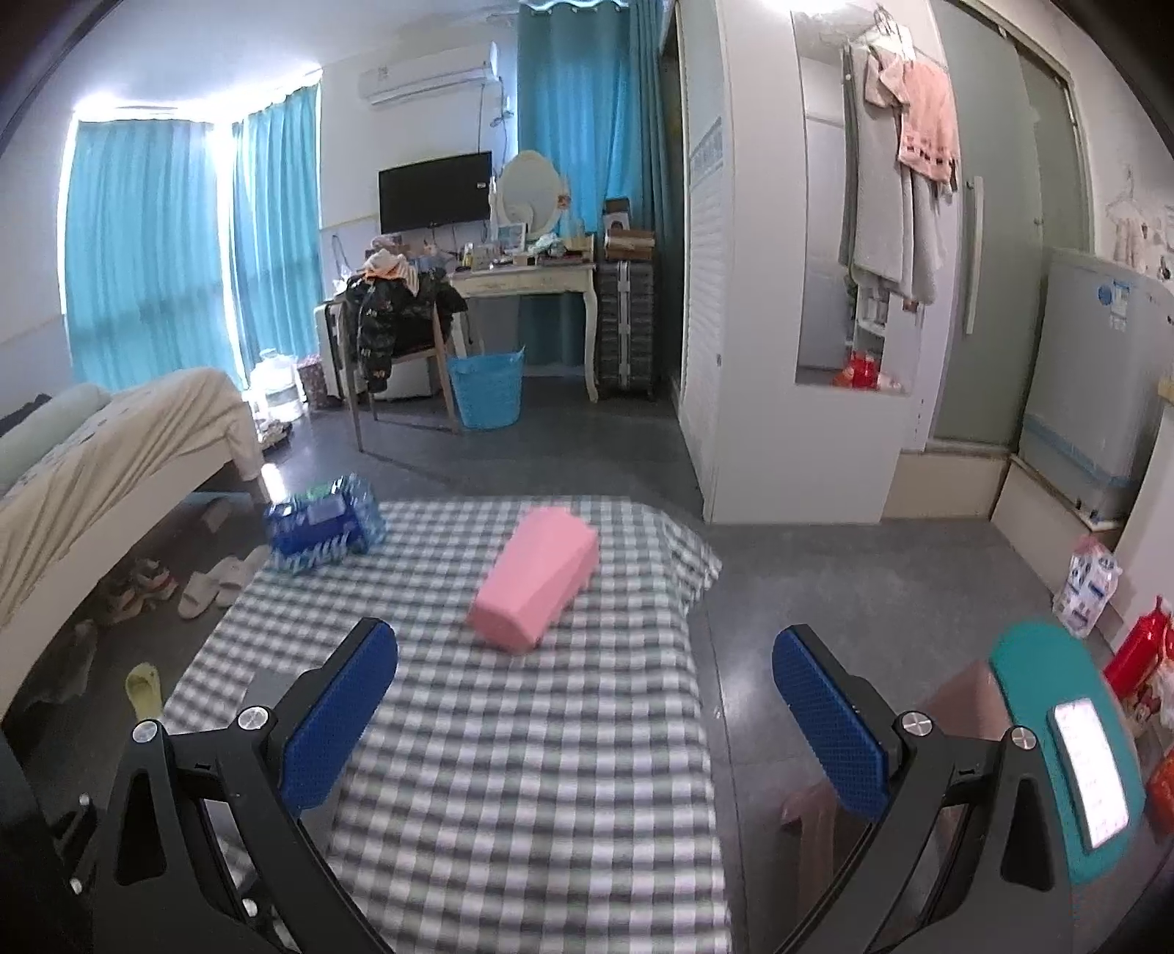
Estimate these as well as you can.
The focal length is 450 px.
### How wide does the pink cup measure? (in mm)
57mm

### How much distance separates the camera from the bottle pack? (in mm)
352mm

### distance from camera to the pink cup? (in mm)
284mm

